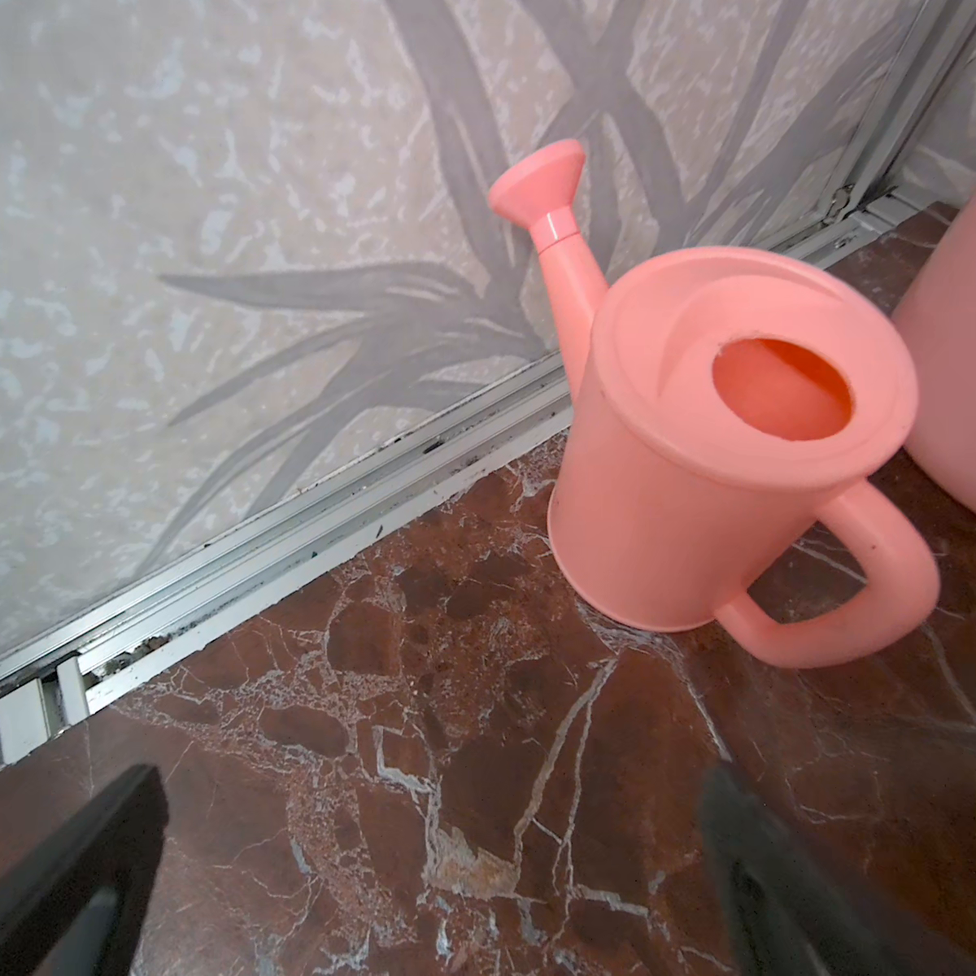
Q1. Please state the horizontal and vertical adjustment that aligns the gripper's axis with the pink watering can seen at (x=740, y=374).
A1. The gripper should go 106 millimetres right and 36 millimetres up.

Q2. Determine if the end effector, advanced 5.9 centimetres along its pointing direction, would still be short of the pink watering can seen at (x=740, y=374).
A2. yes

